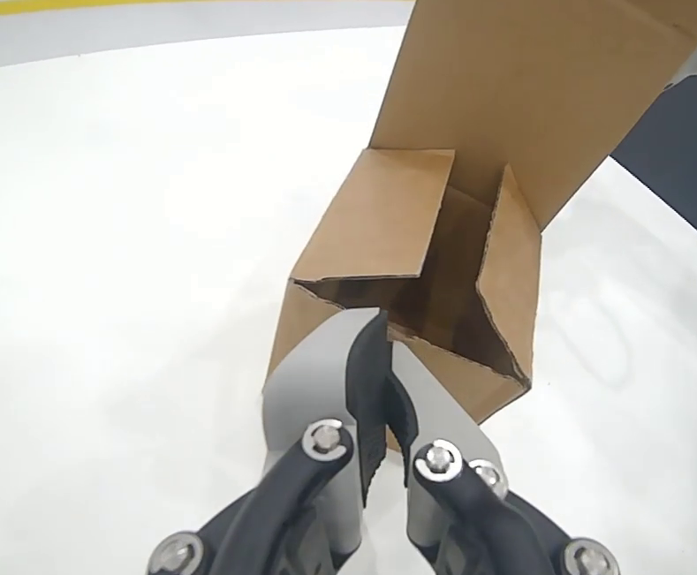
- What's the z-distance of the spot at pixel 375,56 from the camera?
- 0.430 m
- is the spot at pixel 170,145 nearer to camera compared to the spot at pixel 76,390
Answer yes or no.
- no
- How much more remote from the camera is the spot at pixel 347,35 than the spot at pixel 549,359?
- 0.196 m
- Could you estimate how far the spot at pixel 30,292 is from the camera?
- 0.189 m
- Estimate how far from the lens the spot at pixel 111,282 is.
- 0.203 m
